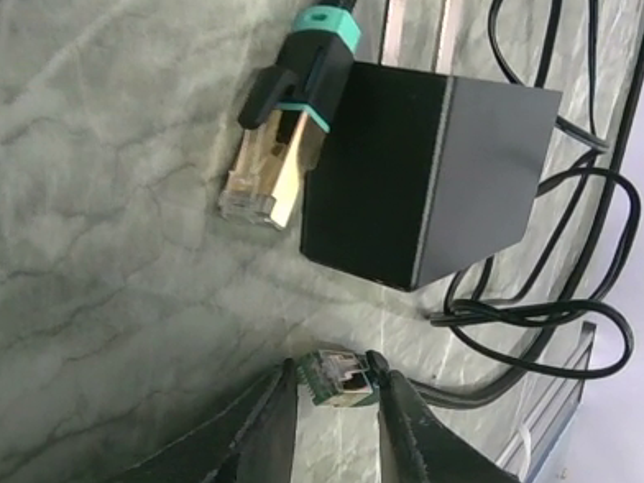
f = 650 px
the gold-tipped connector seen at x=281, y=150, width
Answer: Approx. 1.2 centimetres.
